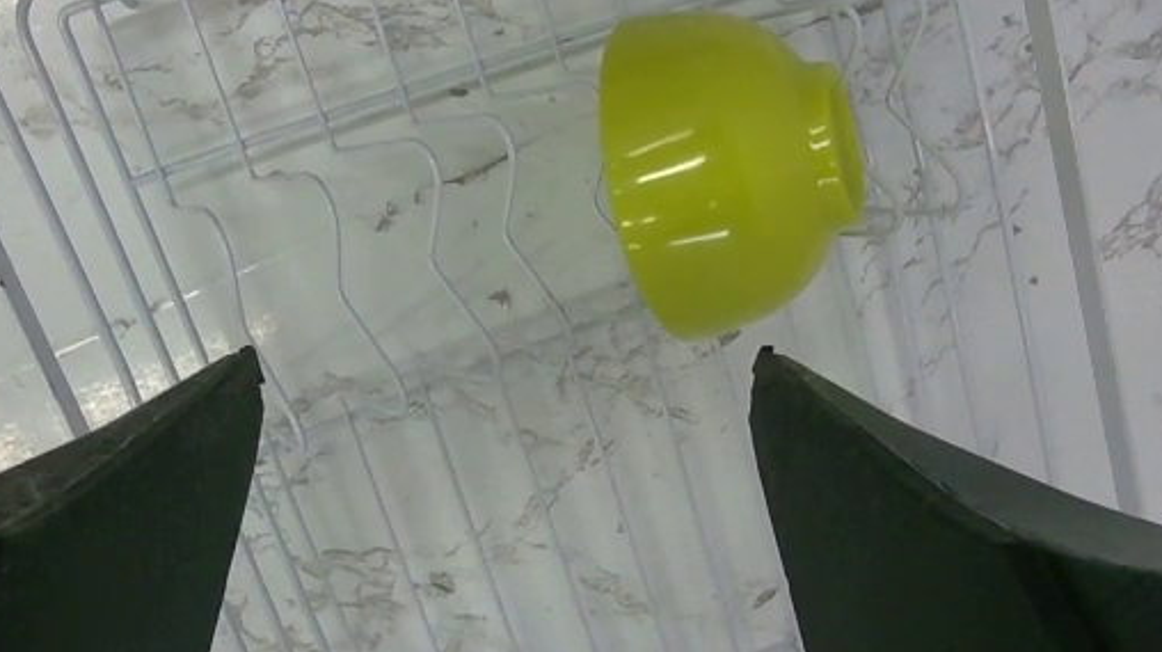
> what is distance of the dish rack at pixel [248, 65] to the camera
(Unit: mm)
338
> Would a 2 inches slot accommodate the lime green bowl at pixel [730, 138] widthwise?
no
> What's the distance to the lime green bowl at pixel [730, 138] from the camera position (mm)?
261
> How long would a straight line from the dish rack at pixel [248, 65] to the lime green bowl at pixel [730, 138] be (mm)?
185
